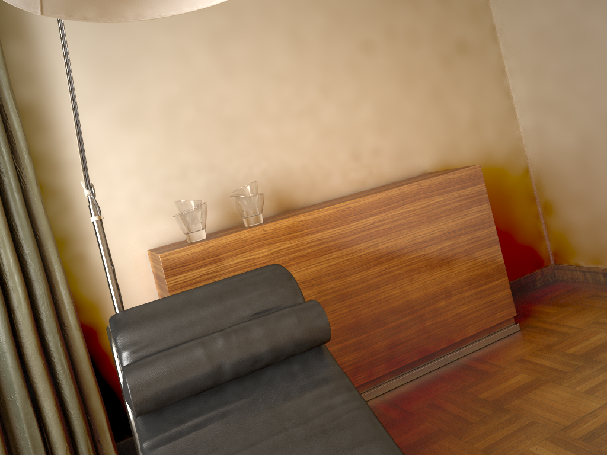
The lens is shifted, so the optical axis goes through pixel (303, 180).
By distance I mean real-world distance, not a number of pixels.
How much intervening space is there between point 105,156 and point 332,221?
1.09 m

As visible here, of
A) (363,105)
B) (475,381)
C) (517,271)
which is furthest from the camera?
(517,271)

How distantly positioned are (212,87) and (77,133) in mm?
1095

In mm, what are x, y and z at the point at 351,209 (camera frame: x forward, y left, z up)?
(2410, -222, -134)

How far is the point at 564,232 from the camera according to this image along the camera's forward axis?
331 cm

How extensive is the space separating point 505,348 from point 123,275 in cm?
187

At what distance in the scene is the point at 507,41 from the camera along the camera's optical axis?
11.1 feet

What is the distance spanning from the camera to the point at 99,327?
92.9 inches

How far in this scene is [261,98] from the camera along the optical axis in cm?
275

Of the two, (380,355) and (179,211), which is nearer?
(179,211)

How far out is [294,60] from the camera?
285 cm

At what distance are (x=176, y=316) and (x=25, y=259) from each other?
0.85 m

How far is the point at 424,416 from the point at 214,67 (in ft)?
6.17

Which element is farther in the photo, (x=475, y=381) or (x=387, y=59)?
(x=387, y=59)

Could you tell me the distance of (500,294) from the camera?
8.86 feet

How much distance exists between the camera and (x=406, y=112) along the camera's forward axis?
10.2 feet

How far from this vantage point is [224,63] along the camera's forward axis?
2.69 metres

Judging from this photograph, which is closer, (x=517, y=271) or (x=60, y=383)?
(x=60, y=383)

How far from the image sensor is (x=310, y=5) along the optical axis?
2.91 metres

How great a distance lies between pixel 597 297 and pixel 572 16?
1.58 meters

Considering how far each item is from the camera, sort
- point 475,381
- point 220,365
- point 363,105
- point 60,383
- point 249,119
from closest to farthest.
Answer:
point 220,365 → point 60,383 → point 475,381 → point 249,119 → point 363,105

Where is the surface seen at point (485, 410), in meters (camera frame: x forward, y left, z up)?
(2.05, -0.71, -0.90)

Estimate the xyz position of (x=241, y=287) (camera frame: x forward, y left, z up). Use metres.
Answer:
(1.62, 0.19, -0.33)
